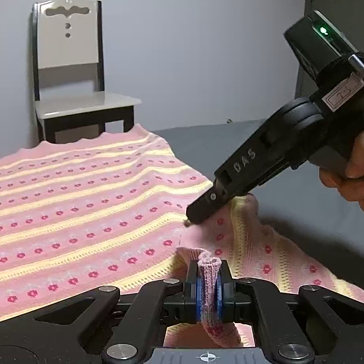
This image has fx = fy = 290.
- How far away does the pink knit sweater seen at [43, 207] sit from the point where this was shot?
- roughly 30.9 centimeters
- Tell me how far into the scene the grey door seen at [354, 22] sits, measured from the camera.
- roughly 176.8 centimeters
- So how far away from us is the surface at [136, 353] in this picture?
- roughly 6.0 centimeters
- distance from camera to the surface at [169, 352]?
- roughly 6.1 centimeters
